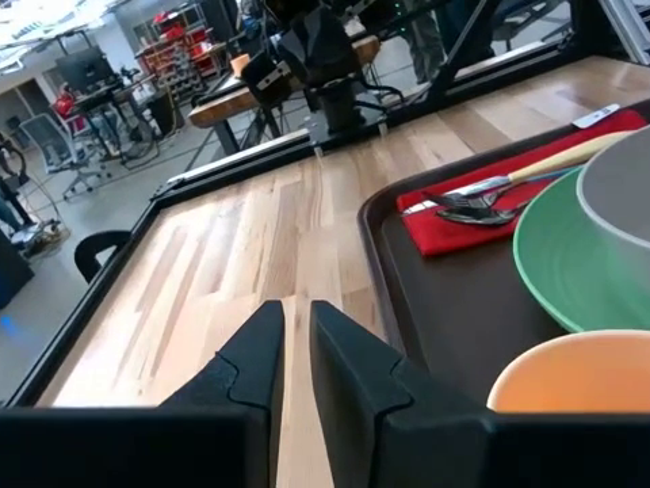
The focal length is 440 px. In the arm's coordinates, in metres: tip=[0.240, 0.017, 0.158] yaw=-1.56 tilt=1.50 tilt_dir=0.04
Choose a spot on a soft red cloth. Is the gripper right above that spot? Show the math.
Soft red cloth: pixel (440, 236)
Going straight down, the gripper lands: below the picture
Error right in the picture ≈ 0.103 m
Error up in the picture ≈ 0.271 m
Picture right, in the arm's axes = (cos(yaw), sin(yaw)) = (cos(-1.56), sin(-1.56)) = (0.011, -1.000)
Picture up, in the arm's axes = (-sin(yaw), cos(yaw)) = (1.000, 0.011)
Move = error right · picture right + error up · picture up = 0.103 · (0.011, -1.000) + 0.271 · (1.000, 0.011) = (0.272, -0.100) m
Goal = tip + move = (0.240, 0.017) + (0.272, -0.100) = (0.512, -0.083) m
Length of the move = √(0.272² + (-0.100)²) = 0.290 m
Lined up (within 0.02 m)? 0.290 ≥ 0.02, so no
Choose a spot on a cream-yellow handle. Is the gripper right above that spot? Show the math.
Cream-yellow handle: pixel (543, 168)
Going straight down, the gripper lands: below the picture
Error right in the picture ≈ 0.220 m
Error up in the picture ≈ 0.315 m
Picture right, in the arm's axes = (cos(yaw), sin(yaw)) = (cos(-1.56), sin(-1.56)) = (0.011, -1.000)
Picture up, in the arm's axes = (-sin(yaw), cos(yaw)) = (1.000, 0.011)
Move = error right · picture right + error up · picture up = 0.220 · (0.011, -1.000) + 0.315 · (1.000, 0.011) = (0.317, -0.217) m
Goal = tip + move = (0.240, 0.017) + (0.317, -0.217) = (0.557, -0.200) m
Length of the move = √(0.317² + (-0.217)²) = 0.384 m
Lined up (within 0.02 m)? 0.384 ≥ 0.02, so no
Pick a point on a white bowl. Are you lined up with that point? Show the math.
White bowl: pixel (635, 176)
Going straight down, the gripper lands: below the picture
Error right in the picture ≈ 0.209 m
Error up in the picture ≈ 0.185 m
Picture right, in the arm's axes = (cos(yaw), sin(yaw)) = (cos(-1.56), sin(-1.56)) = (0.011, -1.000)
Picture up, in the arm's axes = (-sin(yaw), cos(yaw)) = (1.000, 0.011)
Move = error right · picture right + error up · picture up = 0.209 · (0.011, -1.000) + 0.185 · (1.000, 0.011) = (0.187, -0.207) m
Goal = tip + move = (0.240, 0.017) + (0.187, -0.207) = (0.427, -0.190) m
Length of the move = √(0.187² + (-0.207)²) = 0.279 m
Lined up (within 0.02 m)? 0.279 ≥ 0.02, so no
